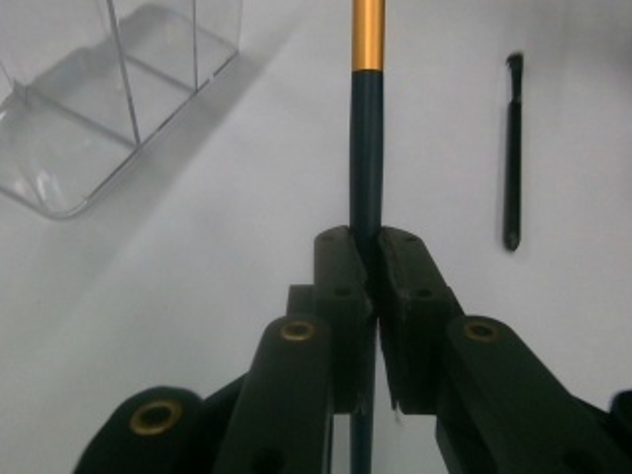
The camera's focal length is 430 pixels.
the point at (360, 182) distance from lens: 9 cm
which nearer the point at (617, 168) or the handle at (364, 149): the handle at (364, 149)
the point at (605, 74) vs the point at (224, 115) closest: the point at (224, 115)
